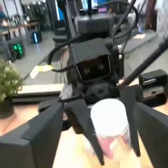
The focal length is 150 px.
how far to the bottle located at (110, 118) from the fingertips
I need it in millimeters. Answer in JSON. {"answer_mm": 31}
